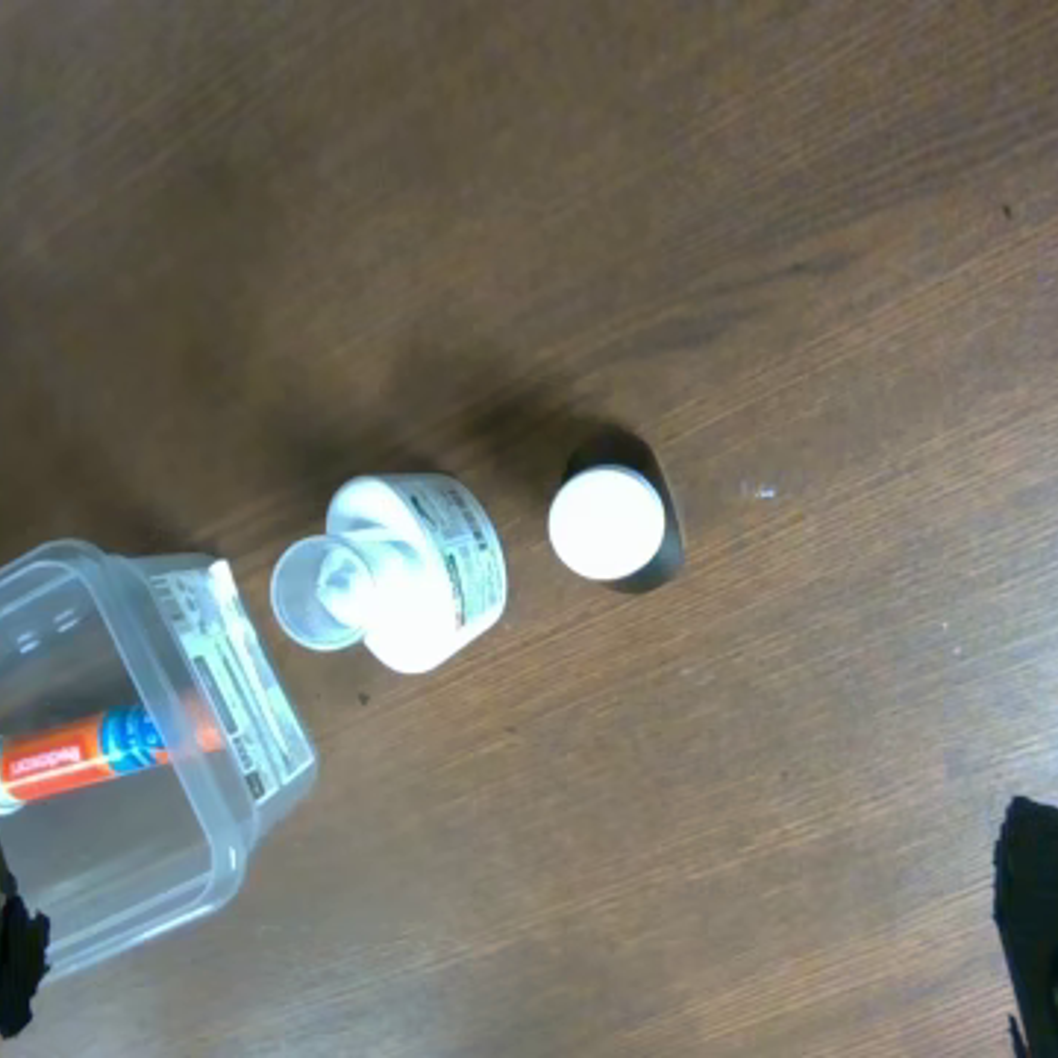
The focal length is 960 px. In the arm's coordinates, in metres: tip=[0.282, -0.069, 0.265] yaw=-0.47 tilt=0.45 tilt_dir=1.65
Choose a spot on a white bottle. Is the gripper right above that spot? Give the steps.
White bottle: at (392, 586)
Spot straight below the gripper: (647, 584)
Offset right in the picture ≈ -0.064 m
Offset up in the picture ≈ 0.009 m
Picture right, in the arm's axes = (cos(yaw), sin(yaw)) = (cos(-0.47), sin(-0.47)) = (0.892, -0.453)
Picture up, in the arm's axes = (-sin(yaw), cos(yaw)) = (0.453, 0.892)
Move = offset right · picture right + offset up · picture up = -0.064 · (0.892, -0.453) + 0.009 · (0.453, 0.892) = (-0.053, 0.037) m
Goal = tip + move = (0.282, -0.069) + (-0.053, 0.037) = (0.229, -0.032) m
Length of the move = √((-0.053)² + 0.037²) = 0.065 m
Lined up (within 0.02 m)? 0.065 ≥ 0.02, so no
